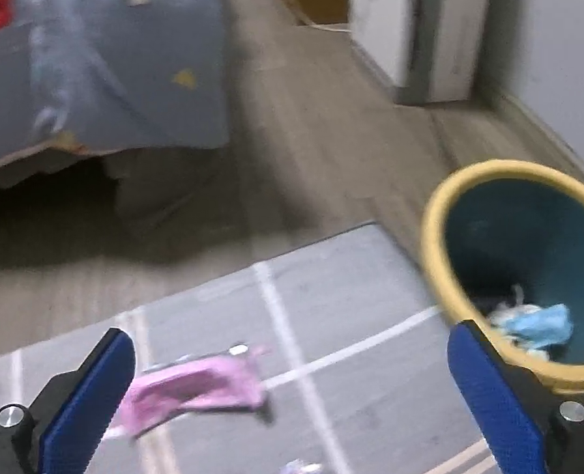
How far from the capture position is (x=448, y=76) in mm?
940

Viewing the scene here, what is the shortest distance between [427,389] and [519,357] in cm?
7.5

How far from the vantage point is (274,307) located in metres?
0.34

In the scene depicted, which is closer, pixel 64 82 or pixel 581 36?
pixel 64 82

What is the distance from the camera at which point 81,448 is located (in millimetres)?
74

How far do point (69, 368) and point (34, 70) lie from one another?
44.0 cm

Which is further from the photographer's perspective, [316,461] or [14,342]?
[14,342]

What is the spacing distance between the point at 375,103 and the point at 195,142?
0.57m

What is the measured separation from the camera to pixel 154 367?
0.30m

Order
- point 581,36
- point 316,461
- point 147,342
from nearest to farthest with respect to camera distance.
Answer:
point 316,461 < point 147,342 < point 581,36

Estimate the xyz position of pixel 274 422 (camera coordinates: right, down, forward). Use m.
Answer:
(-0.013, 0.138, 0.275)

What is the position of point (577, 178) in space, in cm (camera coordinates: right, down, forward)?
(63.2, -12.2, 72.0)

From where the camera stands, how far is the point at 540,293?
18.74 inches

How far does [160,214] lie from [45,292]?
0.870ft

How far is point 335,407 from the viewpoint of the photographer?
0.28 metres

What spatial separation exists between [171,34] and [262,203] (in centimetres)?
36.4

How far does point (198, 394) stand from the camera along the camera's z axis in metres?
0.28

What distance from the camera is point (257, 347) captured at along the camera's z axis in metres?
0.32

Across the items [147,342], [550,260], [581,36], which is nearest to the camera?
[147,342]

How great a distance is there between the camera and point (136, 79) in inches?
19.96

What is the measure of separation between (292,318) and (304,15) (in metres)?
1.38

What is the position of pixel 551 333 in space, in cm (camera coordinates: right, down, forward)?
(31.9, 12.3, 41.2)

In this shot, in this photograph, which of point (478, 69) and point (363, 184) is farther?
point (478, 69)
